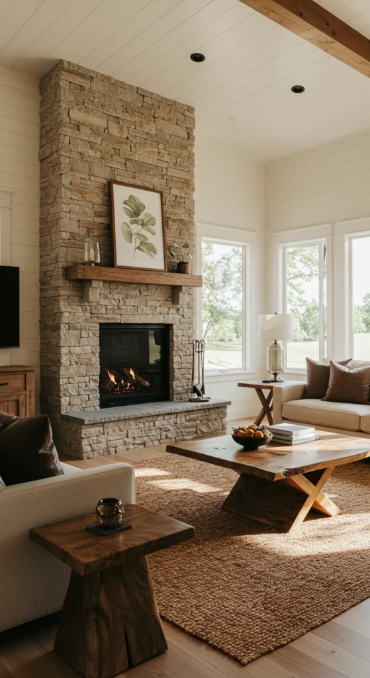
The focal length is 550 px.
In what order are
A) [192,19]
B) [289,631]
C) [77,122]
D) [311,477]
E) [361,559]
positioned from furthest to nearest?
[77,122], [192,19], [311,477], [361,559], [289,631]

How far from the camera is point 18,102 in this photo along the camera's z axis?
16.3 feet

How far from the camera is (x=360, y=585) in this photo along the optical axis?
240cm

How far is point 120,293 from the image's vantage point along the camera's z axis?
17.3ft

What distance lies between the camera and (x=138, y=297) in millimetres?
5434

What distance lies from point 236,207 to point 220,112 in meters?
1.36

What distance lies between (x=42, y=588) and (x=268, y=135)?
569 cm

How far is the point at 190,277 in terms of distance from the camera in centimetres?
567

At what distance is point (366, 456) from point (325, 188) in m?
4.24

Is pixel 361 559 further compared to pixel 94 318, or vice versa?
pixel 94 318

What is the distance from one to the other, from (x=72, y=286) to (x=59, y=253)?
31 cm

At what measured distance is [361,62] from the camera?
423 centimetres

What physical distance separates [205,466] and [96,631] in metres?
2.84

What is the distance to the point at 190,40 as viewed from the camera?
435 cm

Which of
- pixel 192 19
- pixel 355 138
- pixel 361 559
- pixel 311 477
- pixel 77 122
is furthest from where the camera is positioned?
pixel 355 138

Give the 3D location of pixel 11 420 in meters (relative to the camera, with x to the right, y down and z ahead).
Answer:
(-0.71, 0.33, 2.23)

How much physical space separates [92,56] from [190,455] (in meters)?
3.54

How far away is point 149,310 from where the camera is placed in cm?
553

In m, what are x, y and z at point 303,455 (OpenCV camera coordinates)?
(0.67, 0.66, 3.10)

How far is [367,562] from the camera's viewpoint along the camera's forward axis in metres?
2.64

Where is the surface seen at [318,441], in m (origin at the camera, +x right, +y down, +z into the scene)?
(0.85, 0.66, 3.49)

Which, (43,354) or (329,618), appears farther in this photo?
(43,354)

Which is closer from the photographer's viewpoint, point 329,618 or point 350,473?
point 329,618
